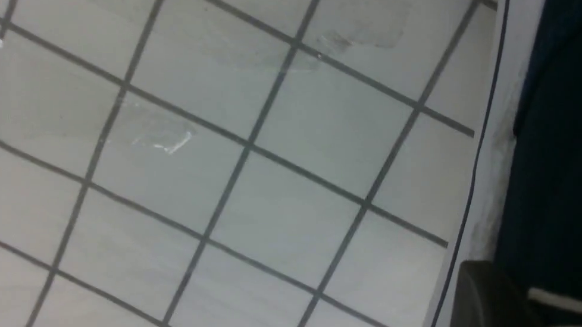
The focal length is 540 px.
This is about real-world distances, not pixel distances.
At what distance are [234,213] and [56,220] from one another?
7.0 centimetres

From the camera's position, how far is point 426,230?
196mm

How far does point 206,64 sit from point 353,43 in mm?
52

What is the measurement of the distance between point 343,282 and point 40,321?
123 millimetres

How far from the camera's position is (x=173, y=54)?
19.3 centimetres

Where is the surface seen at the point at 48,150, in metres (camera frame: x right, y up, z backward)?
(-0.091, 0.005, -0.204)

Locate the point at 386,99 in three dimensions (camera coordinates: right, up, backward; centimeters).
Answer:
(3.3, 2.2, -18.8)

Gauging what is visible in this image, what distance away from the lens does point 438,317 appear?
197mm

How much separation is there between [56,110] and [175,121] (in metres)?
0.045

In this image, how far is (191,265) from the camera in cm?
20.7

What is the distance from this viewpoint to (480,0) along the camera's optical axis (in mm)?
179

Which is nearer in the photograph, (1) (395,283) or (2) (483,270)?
(2) (483,270)

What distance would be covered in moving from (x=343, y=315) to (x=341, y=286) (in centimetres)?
1.2

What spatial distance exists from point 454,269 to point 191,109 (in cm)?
11.3

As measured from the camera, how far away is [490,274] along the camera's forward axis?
0.105m

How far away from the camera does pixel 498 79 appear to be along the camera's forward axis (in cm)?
18.2

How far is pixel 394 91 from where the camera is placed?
0.615 feet

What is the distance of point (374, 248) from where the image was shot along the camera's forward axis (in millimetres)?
199

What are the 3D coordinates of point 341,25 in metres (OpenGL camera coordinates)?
(0.017, 0.047, -0.185)
